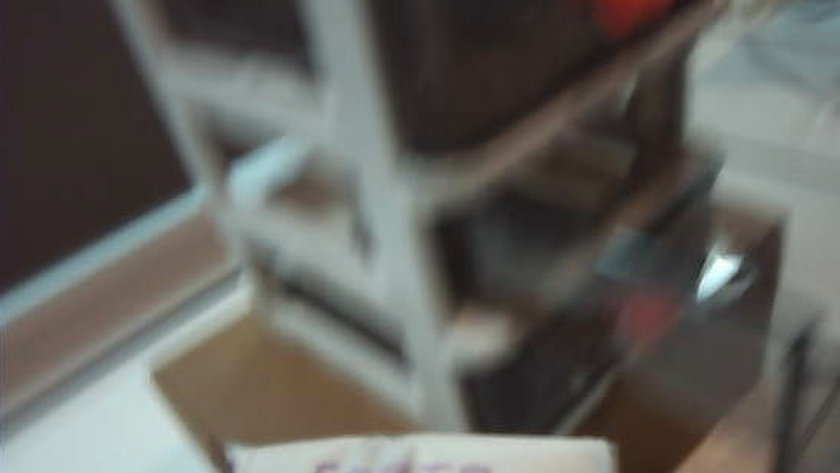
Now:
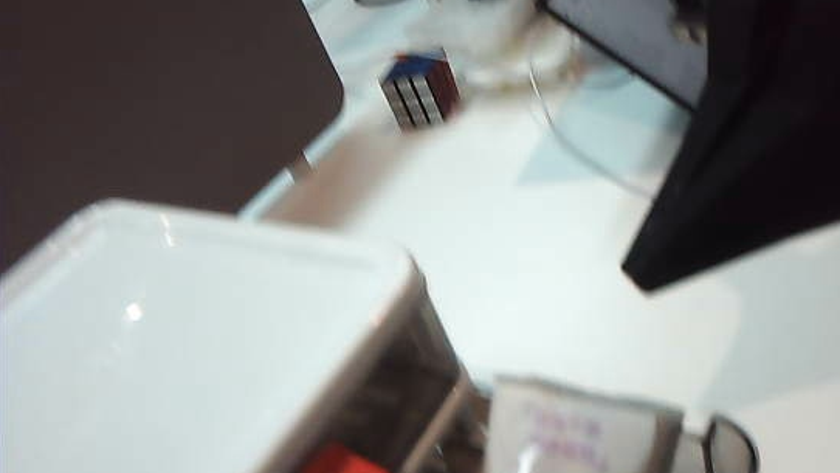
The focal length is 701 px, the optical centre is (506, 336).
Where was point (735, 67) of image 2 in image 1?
moved
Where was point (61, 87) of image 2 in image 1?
out of view
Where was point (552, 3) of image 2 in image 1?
out of view
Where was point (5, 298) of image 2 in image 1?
out of view
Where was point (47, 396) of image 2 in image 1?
out of view
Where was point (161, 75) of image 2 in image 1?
out of view
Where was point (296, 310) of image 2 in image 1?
out of view
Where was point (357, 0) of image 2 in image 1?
out of view
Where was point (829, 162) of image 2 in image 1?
out of view
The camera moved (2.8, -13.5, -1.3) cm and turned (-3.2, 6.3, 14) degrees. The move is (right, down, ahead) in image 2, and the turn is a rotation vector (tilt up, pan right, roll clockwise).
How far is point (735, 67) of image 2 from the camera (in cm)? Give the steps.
In image 1: it moved, so can't triangulate
Depth ≈ 18.0 cm
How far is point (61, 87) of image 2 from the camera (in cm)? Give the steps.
In image 1: out of view, so can't triangulate
Depth ≈ 53.7 cm
